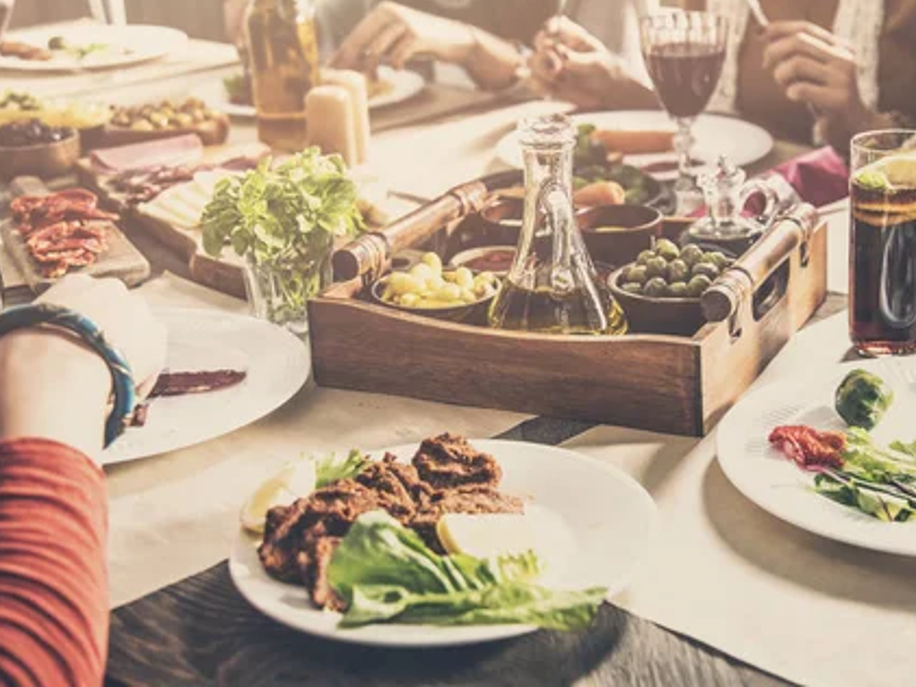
Whats the length of the plate with meat and greens at x=440, y=542
Answer: 0.24 metres.
Which of the wooden serving tray and the white plate at x=545, y=488 is the physically bigger object?
Answer: The wooden serving tray.
How long is the green leafy garnish at x=444, y=583?
Answer: 0.15 metres.
